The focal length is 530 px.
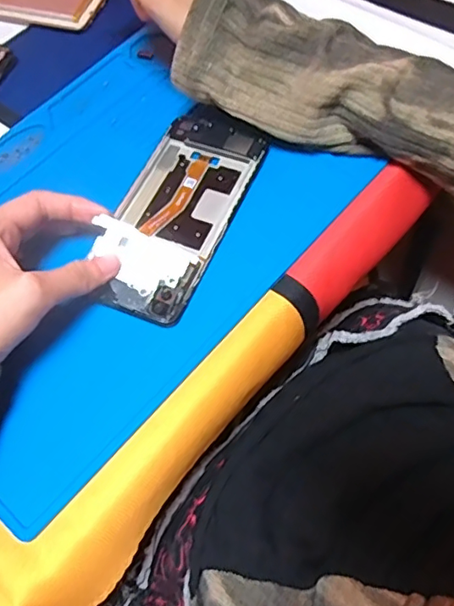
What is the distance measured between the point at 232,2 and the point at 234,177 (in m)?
0.098

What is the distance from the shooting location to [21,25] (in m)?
0.458

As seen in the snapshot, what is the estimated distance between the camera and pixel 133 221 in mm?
341

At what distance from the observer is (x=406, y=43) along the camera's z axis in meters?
0.421

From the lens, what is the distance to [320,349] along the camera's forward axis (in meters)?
0.395

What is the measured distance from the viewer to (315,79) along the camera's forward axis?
32.8 cm

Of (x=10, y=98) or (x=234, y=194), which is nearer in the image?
(x=234, y=194)

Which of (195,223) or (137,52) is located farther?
(137,52)

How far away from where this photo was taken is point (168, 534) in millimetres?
367

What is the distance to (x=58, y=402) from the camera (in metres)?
0.300

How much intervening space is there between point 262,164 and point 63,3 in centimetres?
24.7

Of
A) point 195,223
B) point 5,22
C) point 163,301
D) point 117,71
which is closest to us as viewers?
point 163,301

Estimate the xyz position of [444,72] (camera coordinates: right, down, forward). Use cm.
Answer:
(13.1, -13.7, 33.2)

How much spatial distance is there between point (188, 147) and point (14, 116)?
0.462 feet

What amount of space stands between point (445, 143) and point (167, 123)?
0.183 m

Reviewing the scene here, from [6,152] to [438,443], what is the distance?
346mm

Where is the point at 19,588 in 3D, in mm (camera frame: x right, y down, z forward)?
(-99, 136, 245)

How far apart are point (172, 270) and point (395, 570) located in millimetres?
203

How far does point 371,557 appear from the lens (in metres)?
0.279

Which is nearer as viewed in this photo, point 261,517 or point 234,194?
point 261,517

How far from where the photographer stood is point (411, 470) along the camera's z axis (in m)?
0.298

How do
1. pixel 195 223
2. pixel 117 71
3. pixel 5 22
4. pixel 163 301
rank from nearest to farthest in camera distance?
pixel 163 301
pixel 195 223
pixel 117 71
pixel 5 22

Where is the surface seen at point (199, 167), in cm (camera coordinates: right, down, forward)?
(-1.8, -8.8, 36.1)
